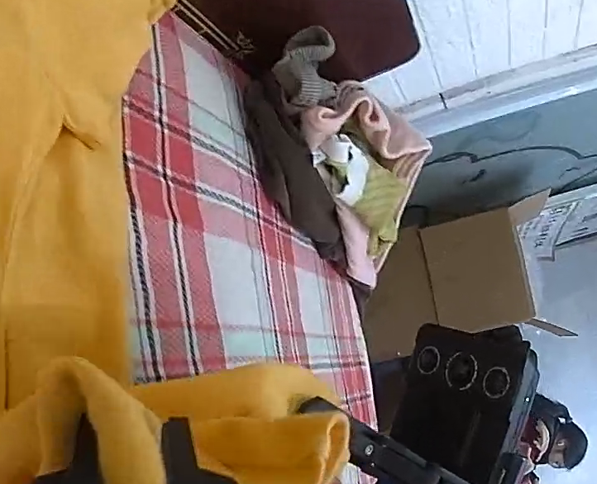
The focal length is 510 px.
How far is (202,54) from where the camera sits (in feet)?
1.64

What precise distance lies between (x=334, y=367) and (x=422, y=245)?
3.269 feet

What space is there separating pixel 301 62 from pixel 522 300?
3.759ft

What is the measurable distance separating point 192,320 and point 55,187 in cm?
13.9

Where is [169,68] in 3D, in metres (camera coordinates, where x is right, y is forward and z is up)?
(-0.104, 0.422, 0.155)

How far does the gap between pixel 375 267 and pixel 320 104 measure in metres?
0.28

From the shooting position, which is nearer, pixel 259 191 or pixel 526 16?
pixel 259 191

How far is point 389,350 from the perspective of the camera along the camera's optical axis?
1.58 metres

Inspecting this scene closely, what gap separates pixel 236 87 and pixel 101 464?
522 mm

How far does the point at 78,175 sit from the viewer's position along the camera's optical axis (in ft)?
0.85

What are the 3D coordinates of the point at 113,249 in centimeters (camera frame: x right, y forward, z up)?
(-10.2, 26.9, -0.3)

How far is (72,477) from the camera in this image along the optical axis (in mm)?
84

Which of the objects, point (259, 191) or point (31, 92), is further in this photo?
point (259, 191)

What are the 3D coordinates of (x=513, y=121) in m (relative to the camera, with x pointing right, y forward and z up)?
(0.473, 1.006, 0.263)

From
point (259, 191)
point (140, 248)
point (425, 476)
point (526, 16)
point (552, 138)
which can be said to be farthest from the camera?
point (552, 138)

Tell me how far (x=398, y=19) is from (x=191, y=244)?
17.16 inches

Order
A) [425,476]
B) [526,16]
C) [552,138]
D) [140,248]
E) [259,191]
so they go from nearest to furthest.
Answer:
[425,476] → [140,248] → [259,191] → [526,16] → [552,138]

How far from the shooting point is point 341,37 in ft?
2.03

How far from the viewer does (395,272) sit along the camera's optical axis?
156.3 centimetres

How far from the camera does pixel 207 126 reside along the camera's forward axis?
45.4 cm

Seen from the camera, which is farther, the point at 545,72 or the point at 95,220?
the point at 545,72

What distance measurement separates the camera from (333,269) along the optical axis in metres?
0.70

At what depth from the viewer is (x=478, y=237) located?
1.47 meters
